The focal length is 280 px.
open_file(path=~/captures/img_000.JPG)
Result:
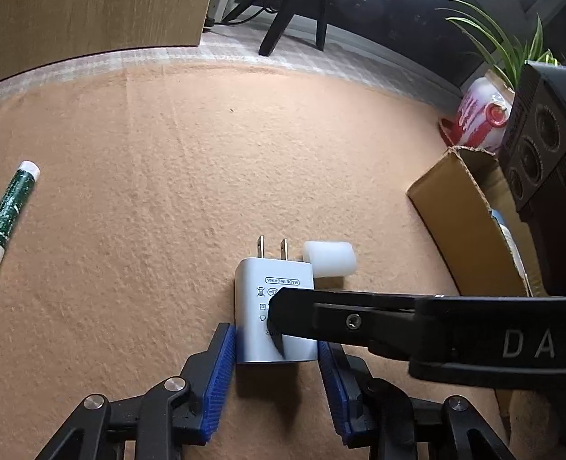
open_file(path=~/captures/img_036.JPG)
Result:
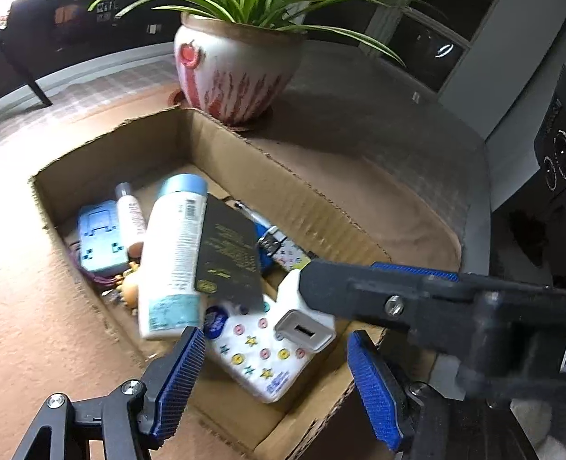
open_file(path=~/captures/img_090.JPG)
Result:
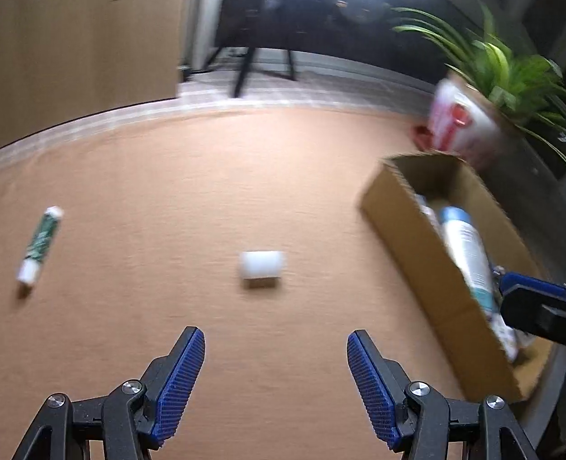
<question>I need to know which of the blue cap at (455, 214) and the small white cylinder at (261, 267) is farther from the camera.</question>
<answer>blue cap</answer>
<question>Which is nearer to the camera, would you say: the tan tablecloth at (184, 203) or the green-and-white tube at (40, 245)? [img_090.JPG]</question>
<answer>green-and-white tube</answer>
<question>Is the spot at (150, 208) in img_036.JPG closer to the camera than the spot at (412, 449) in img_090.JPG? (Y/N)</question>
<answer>N</answer>
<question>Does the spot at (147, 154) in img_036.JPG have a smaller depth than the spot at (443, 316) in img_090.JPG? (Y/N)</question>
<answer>N</answer>
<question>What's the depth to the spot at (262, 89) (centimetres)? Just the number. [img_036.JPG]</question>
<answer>30.2</answer>
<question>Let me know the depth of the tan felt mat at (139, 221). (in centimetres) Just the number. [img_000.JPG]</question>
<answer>13.5</answer>
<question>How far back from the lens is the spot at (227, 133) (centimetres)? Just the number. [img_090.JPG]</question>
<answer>30.3</answer>
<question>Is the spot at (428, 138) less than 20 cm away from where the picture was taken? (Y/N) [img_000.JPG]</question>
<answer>N</answer>
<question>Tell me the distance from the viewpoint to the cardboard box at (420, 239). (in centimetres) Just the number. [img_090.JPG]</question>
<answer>22.4</answer>
